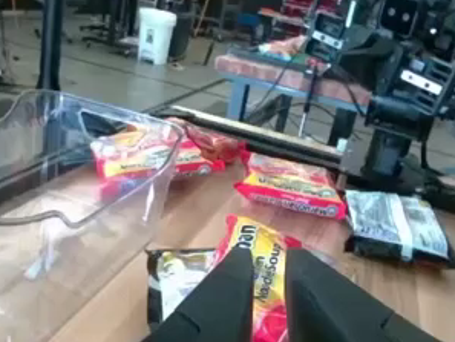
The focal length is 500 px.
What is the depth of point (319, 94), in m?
1.760
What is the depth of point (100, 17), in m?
5.540
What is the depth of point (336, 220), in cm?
60.9
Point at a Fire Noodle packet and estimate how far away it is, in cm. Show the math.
Position in the image: (284, 183)
Edges: (246, 176), (338, 195)
Size in pixels = √((338 − 246)² + (195 − 176)²) = 94 px
True size ≈ 11.5 cm
Depth = focal length × true size / size in pixels = 500 × 11.5 / 94 = 61.2 cm
